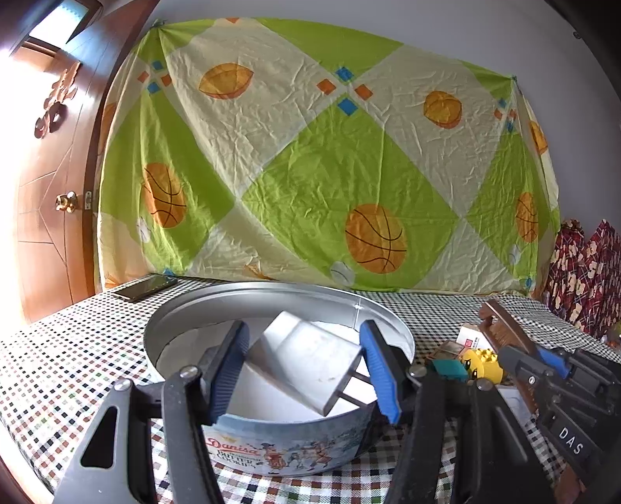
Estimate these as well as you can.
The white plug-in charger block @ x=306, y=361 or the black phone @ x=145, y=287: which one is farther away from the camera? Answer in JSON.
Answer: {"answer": "black phone"}
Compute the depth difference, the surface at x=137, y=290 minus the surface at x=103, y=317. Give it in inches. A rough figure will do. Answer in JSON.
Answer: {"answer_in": 5}
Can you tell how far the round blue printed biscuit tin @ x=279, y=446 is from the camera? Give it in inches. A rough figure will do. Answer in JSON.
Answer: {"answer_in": 4}
